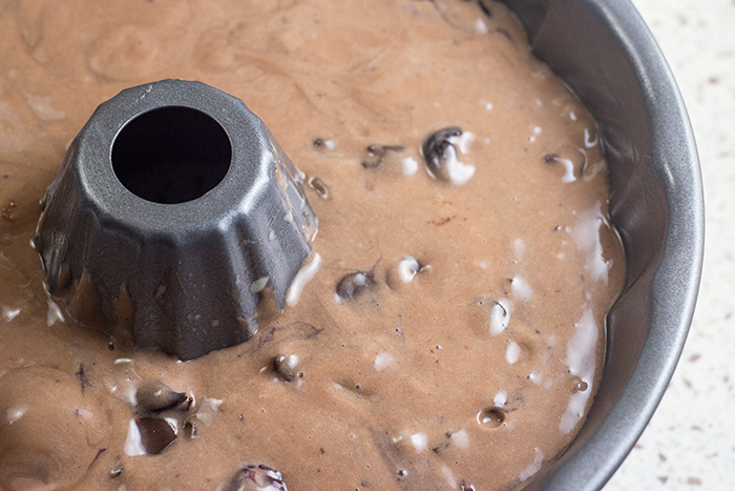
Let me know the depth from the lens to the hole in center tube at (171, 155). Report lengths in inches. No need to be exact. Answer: 11 in
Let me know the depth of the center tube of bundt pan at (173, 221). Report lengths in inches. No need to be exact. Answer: 9 in
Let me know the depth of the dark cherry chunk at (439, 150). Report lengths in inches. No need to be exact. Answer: 11 in
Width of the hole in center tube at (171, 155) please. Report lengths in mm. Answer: 29 mm
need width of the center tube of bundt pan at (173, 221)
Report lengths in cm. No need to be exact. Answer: 6 cm
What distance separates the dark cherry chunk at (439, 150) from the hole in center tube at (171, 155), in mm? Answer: 66 mm
